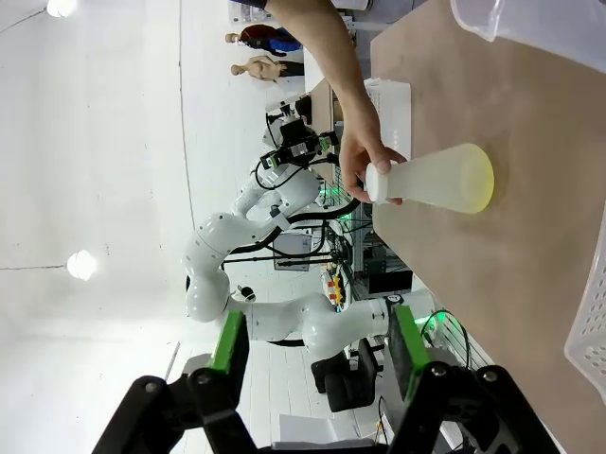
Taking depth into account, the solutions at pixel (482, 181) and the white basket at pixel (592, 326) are 0.28 m apart.
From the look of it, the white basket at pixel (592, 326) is 0.21 m from the camera.
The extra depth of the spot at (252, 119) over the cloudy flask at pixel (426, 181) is 3.94 m.
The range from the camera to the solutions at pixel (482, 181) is 0.44 m.
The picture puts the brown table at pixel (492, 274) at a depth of 0.46 m.
